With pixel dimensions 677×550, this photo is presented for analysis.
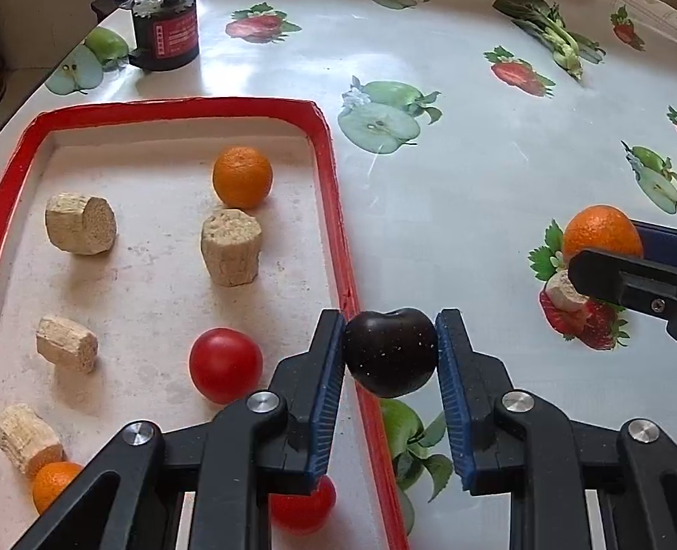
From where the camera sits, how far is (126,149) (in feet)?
0.823

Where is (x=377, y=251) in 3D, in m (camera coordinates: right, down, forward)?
(0.022, -0.013, 0.238)

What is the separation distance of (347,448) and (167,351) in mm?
95

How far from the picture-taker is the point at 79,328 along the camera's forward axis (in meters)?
0.169

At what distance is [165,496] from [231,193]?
17.5 cm

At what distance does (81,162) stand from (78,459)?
0.187 m

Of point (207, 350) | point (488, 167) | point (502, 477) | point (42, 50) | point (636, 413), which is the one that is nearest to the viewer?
point (502, 477)

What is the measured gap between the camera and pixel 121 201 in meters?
0.230

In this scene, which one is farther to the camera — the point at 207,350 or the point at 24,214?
the point at 24,214

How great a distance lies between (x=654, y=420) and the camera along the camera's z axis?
7.57 inches

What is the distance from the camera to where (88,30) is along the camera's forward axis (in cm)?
129.1

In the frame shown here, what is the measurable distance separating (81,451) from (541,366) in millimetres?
238

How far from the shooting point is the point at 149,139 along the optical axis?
256mm

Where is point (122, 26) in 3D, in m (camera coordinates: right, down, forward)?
(-0.214, -0.222, 0.309)

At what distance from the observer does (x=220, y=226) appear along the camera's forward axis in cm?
19.1

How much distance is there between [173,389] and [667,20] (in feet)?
2.844

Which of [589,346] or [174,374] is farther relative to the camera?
[589,346]

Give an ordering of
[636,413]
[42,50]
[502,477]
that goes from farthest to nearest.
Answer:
[42,50] → [636,413] → [502,477]

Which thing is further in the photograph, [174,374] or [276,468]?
[174,374]

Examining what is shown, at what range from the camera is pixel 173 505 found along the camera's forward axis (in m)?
0.073

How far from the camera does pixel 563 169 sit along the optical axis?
0.964ft

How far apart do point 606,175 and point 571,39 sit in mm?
212

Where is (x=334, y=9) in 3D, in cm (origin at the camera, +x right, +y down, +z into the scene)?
(-1.1, -28.4, 39.1)
